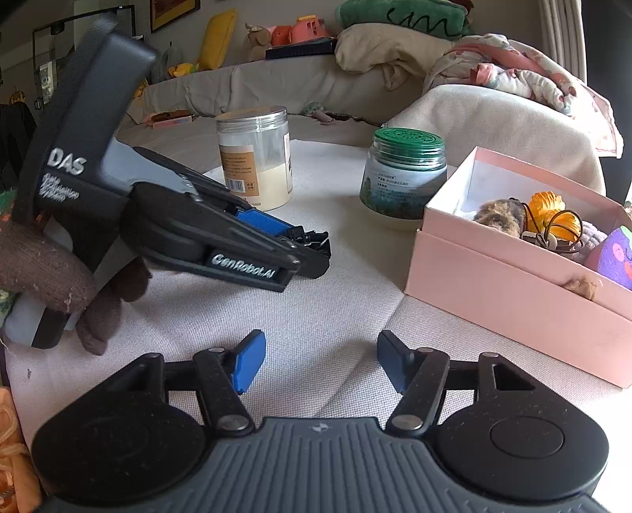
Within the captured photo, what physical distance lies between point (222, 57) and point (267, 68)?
1.639 feet

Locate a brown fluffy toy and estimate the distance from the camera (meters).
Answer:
(500, 213), 0.206 meters

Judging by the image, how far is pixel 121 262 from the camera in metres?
0.122

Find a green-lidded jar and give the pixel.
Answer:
[405,178]

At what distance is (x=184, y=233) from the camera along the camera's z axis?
0.104 meters

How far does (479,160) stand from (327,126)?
2.307ft

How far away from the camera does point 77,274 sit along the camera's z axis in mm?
105

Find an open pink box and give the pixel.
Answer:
(494, 292)

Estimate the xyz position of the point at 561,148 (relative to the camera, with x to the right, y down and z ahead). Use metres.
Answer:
(0.311, -0.156, 0.262)

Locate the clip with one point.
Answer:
[310,238]

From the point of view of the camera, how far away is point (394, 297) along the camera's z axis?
19.8 cm

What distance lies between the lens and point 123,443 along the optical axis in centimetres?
4.2

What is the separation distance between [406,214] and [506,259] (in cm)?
11.5

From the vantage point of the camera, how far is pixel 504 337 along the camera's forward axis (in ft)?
0.538

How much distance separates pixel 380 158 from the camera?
0.240 m

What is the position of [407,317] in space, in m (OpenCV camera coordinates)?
(0.056, 0.031, 0.184)

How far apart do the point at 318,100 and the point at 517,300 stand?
1138mm

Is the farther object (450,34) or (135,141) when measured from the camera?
(135,141)

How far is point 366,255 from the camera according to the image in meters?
0.235

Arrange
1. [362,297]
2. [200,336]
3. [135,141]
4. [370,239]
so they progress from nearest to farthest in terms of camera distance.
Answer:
[200,336] < [362,297] < [370,239] < [135,141]

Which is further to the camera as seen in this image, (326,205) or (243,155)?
(326,205)

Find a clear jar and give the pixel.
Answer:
[255, 158]
